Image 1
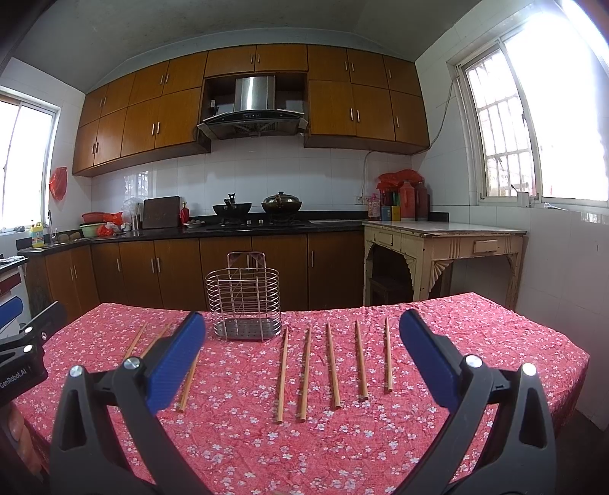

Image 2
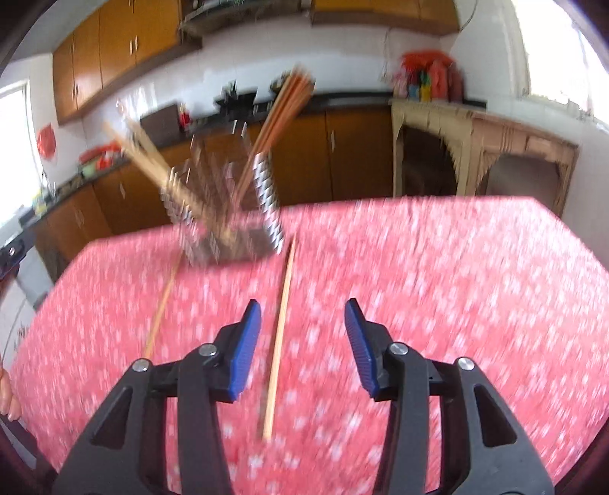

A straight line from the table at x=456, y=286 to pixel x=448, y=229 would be 12.6 cm long.
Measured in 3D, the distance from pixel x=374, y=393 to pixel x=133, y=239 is 54.4 cm.
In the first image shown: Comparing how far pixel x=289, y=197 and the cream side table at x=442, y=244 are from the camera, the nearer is the cream side table at x=442, y=244.
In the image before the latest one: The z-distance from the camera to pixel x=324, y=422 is 23.5 cm.
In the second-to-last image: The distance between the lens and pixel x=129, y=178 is 189.7 cm.
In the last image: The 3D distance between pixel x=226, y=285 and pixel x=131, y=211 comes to 176.9 cm.
